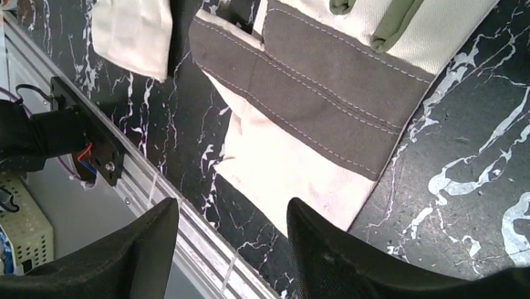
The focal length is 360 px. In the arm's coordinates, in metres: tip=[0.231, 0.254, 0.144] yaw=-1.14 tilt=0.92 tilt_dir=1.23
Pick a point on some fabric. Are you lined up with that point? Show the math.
Fabric: at (131, 14)
Going straight down, the gripper lands at: (365, 149)
Offset right in the image: about -0.264 m
Offset up in the image: about 0.101 m
Image right, in the arm's axes = (cos(yaw), sin(yaw)) = (cos(-1.14), sin(-1.14)) = (0.418, -0.909)
Image up, in the arm's axes = (-sin(yaw), cos(yaw)) = (0.909, 0.418)
Move = offset right * image right + offset up * image up = -0.264 * (0.418, -0.909) + 0.101 * (0.909, 0.418) = (-0.019, 0.282) m
Goal = tip + move = (0.231, 0.254) + (-0.019, 0.282) = (0.212, 0.536) m
Distance to move = sqrt((-0.019)^2 + 0.282^2) = 0.283 m
Lined up (within 0.02 m)? 0.283 >= 0.02, so no
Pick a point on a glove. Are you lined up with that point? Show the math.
Glove: at (364, 16)
Going straight down, the gripper lands at: (365, 149)
Offset right in the image: about -0.003 m
Offset up in the image: about 0.083 m
Image right, in the arm's axes = (cos(yaw), sin(yaw)) = (cos(-1.14), sin(-1.14)) = (0.418, -0.909)
Image up, in the arm's axes = (-sin(yaw), cos(yaw)) = (0.909, 0.418)
Move = offset right * image right + offset up * image up = -0.003 * (0.418, -0.909) + 0.083 * (0.909, 0.418) = (0.074, 0.037) m
Goal = tip + move = (0.231, 0.254) + (0.074, 0.037) = (0.305, 0.291) m
Distance to move = sqrt(0.074^2 + 0.037^2) = 0.083 m
Lined up (within 0.02 m)? 0.083 >= 0.02, so no
